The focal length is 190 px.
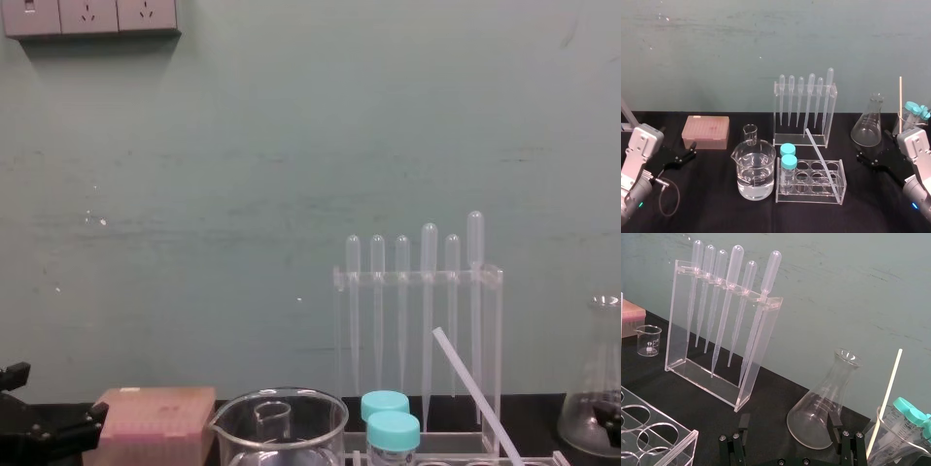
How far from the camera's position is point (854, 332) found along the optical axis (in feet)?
1.98

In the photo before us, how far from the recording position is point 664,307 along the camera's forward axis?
84.3 cm

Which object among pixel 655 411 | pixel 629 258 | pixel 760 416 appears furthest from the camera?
pixel 629 258

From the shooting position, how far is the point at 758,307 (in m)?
0.26

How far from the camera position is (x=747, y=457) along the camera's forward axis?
0.25 meters

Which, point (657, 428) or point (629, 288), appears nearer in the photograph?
point (657, 428)

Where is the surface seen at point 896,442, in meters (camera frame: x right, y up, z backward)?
(0.148, -0.112, -0.237)

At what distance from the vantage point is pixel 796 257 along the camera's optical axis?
0.60 metres

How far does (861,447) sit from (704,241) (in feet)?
2.61

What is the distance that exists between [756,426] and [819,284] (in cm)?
47.7

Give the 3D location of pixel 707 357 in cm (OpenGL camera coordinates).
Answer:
(-15.5, -1.2, -41.8)

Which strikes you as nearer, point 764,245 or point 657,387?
point 657,387

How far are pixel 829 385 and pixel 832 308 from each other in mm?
396

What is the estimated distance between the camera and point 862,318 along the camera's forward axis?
58.5 centimetres

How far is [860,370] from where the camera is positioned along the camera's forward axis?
633 millimetres

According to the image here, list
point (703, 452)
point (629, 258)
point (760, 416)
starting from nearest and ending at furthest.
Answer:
point (703, 452) < point (760, 416) < point (629, 258)

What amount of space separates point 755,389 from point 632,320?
28.6 cm

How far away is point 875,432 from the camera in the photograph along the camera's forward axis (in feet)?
0.81

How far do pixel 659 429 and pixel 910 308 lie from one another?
2.103 ft

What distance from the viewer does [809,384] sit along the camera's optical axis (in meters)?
0.71

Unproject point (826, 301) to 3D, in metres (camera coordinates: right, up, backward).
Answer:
(0.154, 0.161, -0.609)

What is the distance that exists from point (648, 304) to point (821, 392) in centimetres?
93.1
